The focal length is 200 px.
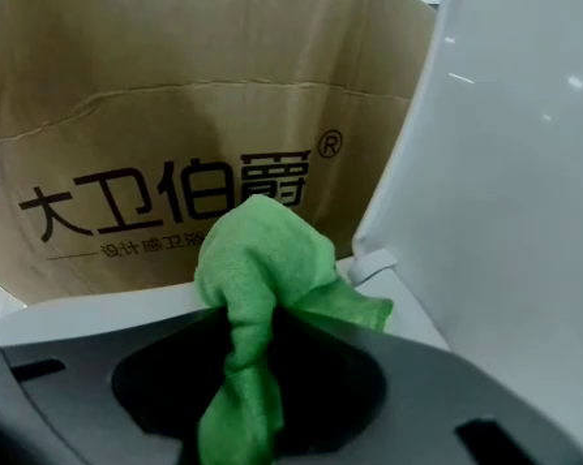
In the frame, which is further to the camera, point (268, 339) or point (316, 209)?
point (316, 209)

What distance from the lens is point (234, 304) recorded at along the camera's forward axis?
8.8 centimetres

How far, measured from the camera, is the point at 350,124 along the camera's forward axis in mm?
206

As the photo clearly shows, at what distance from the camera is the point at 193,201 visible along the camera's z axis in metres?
0.191

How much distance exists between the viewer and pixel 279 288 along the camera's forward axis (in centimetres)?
10.1

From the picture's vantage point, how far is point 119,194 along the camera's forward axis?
0.147 metres

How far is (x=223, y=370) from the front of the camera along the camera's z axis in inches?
3.58

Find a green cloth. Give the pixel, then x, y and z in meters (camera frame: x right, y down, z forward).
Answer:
[268, 258], at (-0.011, 0.013, 0.098)

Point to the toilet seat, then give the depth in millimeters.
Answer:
(89, 323), 88 millimeters

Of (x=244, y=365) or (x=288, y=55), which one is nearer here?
(x=244, y=365)

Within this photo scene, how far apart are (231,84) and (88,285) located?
343 millimetres

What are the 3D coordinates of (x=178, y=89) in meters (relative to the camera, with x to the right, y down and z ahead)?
(-0.085, -0.113, 0.114)

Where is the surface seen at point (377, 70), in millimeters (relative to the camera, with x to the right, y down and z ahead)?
(100, -167, 169)

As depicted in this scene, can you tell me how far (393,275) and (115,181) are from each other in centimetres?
25.2

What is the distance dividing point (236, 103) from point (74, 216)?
21.2cm

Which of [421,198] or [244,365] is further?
[421,198]

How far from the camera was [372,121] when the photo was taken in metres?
0.215

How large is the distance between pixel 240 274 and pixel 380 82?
240 mm

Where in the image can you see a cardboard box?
(180,82)

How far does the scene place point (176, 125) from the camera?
13.4cm
